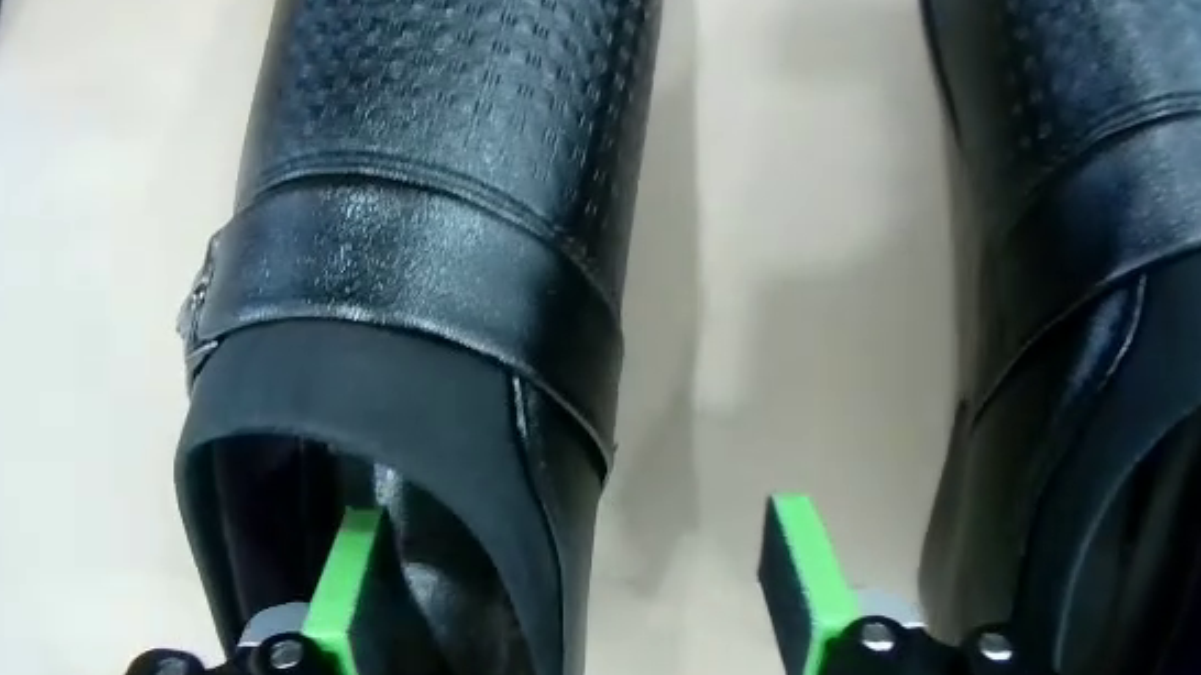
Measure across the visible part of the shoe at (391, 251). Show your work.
Actual size ≈ 6.9 cm
Edge pixels: (221, 233), (623, 277)
Apparent size = √((623 − 221)² + (277 − 233)²) = 404 px
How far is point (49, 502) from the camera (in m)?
0.234
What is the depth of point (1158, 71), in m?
0.099
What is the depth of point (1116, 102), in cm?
10.3
